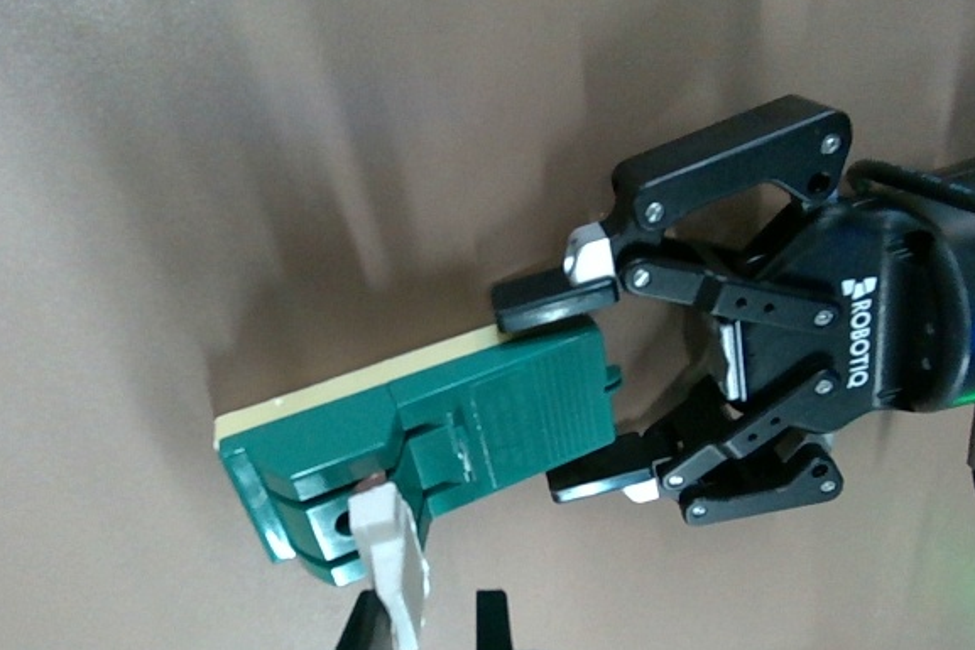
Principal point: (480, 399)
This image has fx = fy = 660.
Where is the lever located with respect to the camera? Answer as x, y, z in m, with axes x right, y down, z forward.
Answer: [-0.020, 0.039, 0.152]
Please provide the camera-relative position of the switch as an (x, y, z) triple in m, using the convention x right, y down, z forward.
Answer: [-0.011, 0.009, 0.194]
